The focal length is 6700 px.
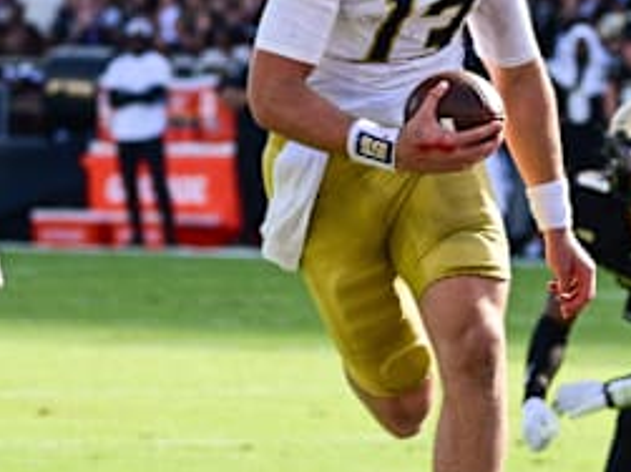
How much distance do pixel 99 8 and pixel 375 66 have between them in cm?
4207

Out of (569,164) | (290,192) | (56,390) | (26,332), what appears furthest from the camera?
(569,164)

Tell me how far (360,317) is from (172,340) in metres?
18.0

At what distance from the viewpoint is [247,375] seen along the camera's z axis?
27.2m

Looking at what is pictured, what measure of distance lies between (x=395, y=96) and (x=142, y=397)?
1226cm

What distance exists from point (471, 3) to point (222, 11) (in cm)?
3856

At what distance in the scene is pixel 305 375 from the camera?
27.2m

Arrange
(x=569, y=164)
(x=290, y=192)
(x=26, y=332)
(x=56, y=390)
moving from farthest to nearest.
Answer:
(x=569, y=164)
(x=26, y=332)
(x=56, y=390)
(x=290, y=192)

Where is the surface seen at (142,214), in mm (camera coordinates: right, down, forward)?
(-1265, -156, 48913)

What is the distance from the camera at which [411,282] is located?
1275cm

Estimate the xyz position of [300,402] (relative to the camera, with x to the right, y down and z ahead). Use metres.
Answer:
(-0.06, 0.62, 24.82)

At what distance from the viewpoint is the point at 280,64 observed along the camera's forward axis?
12.6 meters

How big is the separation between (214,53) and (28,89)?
1.50 m

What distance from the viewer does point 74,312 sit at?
3488cm

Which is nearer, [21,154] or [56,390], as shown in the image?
[56,390]

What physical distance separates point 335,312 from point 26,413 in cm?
1067

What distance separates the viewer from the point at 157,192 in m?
48.4

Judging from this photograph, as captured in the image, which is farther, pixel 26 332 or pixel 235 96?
pixel 235 96

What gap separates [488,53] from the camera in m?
13.3

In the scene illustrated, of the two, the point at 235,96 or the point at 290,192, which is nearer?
the point at 290,192

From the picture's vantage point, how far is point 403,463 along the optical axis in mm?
20721

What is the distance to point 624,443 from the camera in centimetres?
1896

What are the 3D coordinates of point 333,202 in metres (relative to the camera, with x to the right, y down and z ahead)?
(0.03, -0.07, 12.98)
